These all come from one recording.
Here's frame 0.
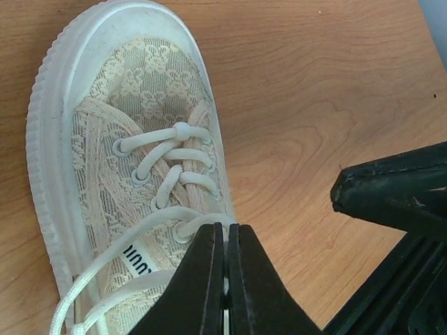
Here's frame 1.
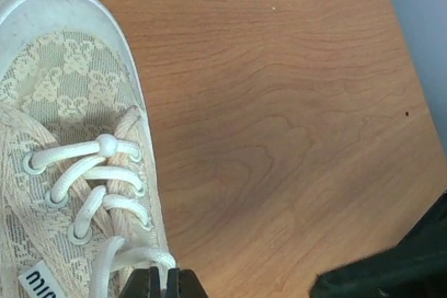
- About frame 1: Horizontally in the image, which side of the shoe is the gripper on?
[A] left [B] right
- [B] right
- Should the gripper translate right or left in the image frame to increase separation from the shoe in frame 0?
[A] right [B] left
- [A] right
